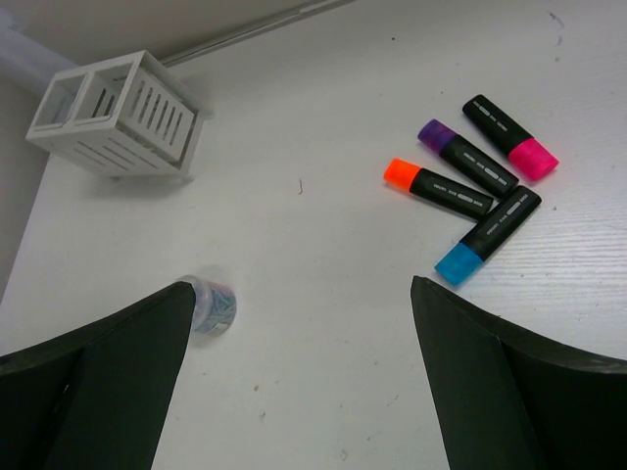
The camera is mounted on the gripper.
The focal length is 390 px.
(1) Are the gripper fingertips closer than 32 cm to the highlighters at 472,250?
Options: No | Yes
Solution: Yes
